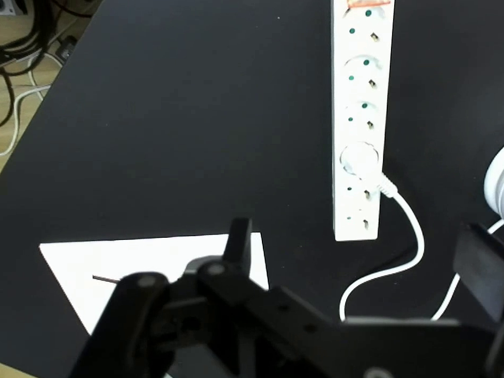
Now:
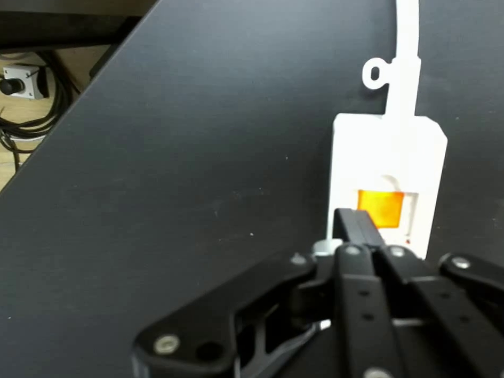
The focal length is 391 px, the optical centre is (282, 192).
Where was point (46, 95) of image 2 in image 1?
[25, 11]
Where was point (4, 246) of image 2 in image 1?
[99, 61]
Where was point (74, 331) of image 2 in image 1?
[157, 125]
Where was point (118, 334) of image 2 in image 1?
[189, 121]
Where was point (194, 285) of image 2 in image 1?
[241, 67]
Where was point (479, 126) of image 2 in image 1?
out of view
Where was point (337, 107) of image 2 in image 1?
out of view
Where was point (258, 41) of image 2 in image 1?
out of view
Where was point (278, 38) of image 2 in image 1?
out of view
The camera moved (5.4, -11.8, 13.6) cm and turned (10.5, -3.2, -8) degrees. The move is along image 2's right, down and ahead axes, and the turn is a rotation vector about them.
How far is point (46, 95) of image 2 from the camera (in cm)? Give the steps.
Match in image 1: (25, 11)
Lens distortion: small
Corrected for the turn = (25, 11) rotated by (-10.5, 3.2, 8) degrees = (91, 68)
Disparity in x = 91 − 46 = 45 px
Pixels from centre = 91 − 282 = -191 px
Depth = (focal length × move right − pixels from centre × move ahead) ÷ disparity = (391 × 5.4 − (-191) × 13.6) ÷ 45 = (2111.4 − (-2597.6)) ÷ 45 = 4709 ÷ 45 = 104.6 cm
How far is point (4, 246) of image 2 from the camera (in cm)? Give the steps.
Match in image 1: (99, 61)
Lens distortion: small
Corrected for the turn = (99, 61) rotated by (-10.5, 3.2, 8) degrees = (146, 118)
Disparity in x = 146 − 4 = 142 px
Pixels from centre = 146 − 282 = -136 px
Depth = (focal length × move right − pixels from centre × move ahead) ÷ disparity = (391 × 5.4 − (-136) × 13.6) ÷ 142 = (2111.4 − (-1849.6)) ÷ 142 = 3961 ÷ 142 = 27.9 cm
